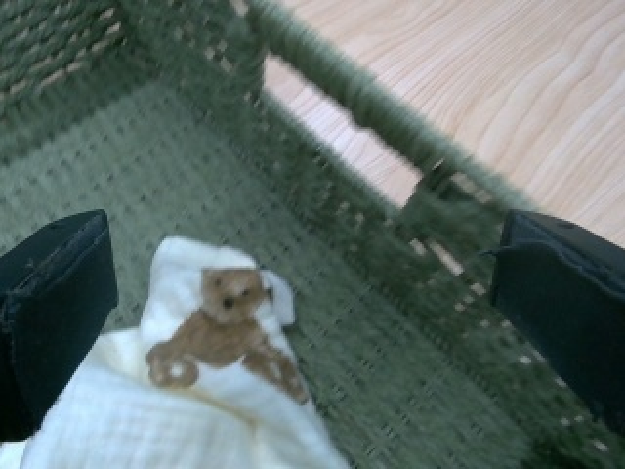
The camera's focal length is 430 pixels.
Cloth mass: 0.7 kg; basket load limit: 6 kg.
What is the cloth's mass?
The cloth's mass is 0.7 kg.
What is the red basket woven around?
The basket is green, not red, and it holds a pale cloth with a bear on it.
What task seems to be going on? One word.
Tidying
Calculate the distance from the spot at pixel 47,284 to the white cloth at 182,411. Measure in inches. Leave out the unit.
4.4
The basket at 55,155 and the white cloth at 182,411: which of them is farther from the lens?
basket
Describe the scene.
A pale cloth with a brown teddy bear design lies inside a green woven basket. The basket stands on a light wood-grain surface. Two dark gripper fingers show at the left and right edges.
